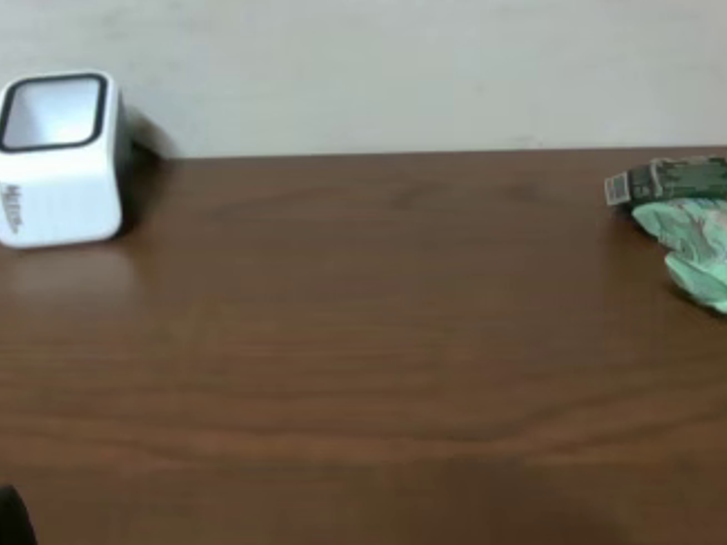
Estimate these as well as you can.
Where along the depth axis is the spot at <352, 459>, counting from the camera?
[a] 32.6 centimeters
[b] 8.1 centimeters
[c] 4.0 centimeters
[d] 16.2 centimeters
[a] 32.6 centimeters
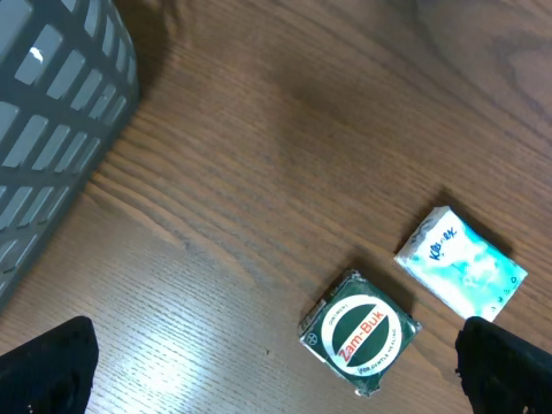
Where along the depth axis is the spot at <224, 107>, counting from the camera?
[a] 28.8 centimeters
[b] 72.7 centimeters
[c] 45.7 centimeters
[a] 28.8 centimeters
